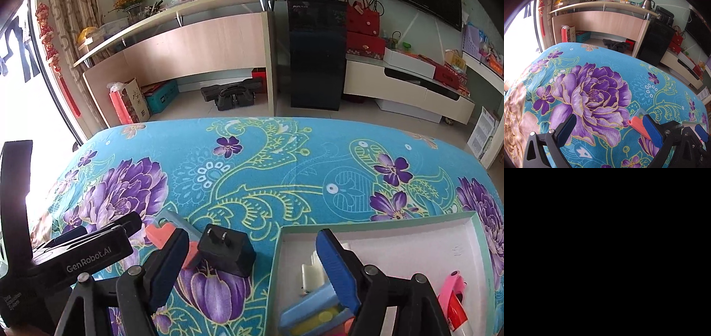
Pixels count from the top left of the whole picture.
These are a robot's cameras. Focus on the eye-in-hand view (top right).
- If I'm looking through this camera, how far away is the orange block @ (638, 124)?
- About 5.1 inches from the camera.
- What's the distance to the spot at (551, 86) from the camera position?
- Somewhere near 6.3 inches.
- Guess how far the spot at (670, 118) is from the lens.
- 6.4 inches, roughly.
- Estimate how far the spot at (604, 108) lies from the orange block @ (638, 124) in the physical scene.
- Just about 2.9 inches.
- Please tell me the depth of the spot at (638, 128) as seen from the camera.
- The camera is 5.1 inches from the spot at (638, 128).
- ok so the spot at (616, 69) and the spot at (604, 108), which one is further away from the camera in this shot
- The spot at (616, 69) sits farther back.
